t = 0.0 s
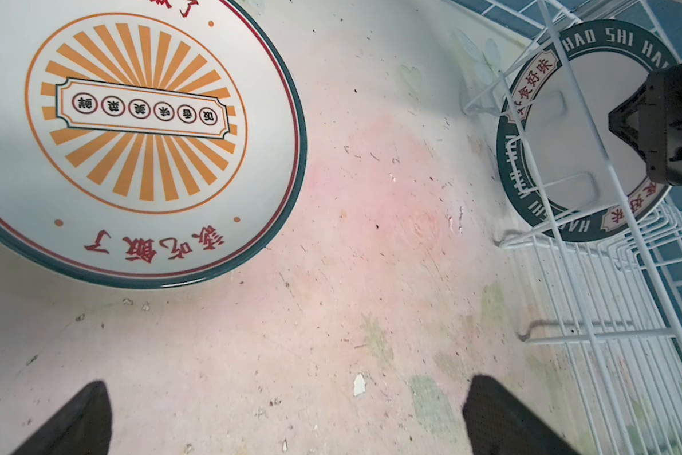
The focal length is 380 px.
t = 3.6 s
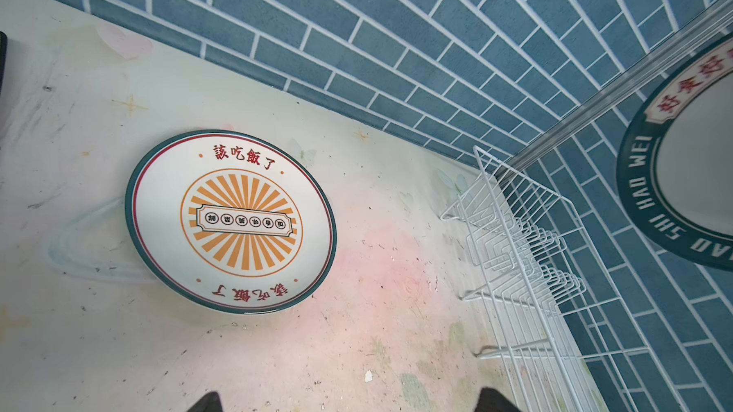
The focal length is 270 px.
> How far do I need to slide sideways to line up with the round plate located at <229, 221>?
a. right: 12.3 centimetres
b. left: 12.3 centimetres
b
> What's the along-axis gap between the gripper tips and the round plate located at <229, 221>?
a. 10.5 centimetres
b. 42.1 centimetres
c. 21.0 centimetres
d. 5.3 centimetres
c
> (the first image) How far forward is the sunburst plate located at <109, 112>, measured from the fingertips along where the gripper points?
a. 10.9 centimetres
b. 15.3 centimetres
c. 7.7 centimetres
b
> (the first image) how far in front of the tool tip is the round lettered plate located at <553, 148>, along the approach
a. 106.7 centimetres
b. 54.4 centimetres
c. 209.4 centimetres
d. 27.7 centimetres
d
